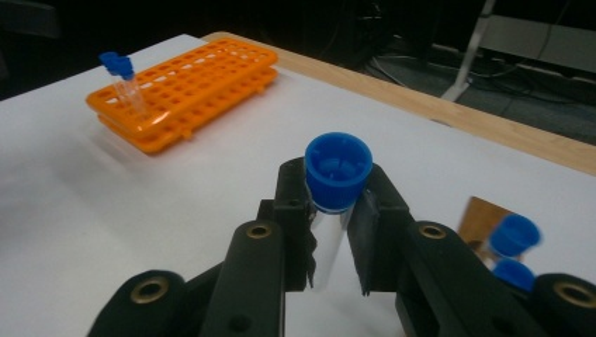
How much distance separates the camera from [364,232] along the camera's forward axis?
0.08m

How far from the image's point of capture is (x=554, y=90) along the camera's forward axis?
1597 millimetres

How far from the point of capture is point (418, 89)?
167.0cm

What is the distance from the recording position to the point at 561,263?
10.08 inches

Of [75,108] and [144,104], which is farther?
[75,108]

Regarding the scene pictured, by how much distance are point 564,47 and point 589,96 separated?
0.47m

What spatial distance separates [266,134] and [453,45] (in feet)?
6.52

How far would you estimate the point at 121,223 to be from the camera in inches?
11.70

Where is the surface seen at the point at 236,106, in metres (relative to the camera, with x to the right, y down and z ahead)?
(-0.088, -0.090, 0.443)

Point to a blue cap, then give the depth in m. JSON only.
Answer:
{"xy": [338, 170], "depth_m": 0.082}

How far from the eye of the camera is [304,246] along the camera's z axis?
7.8 centimetres

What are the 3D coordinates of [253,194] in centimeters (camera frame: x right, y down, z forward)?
(-4.6, 2.8, 32.1)

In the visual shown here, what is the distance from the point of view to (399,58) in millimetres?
1941

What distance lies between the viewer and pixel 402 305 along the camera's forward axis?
74 mm

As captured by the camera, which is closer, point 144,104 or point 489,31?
point 144,104

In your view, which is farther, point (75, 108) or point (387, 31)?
point (387, 31)

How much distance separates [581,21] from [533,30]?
299 mm

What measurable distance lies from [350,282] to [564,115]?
1753 mm
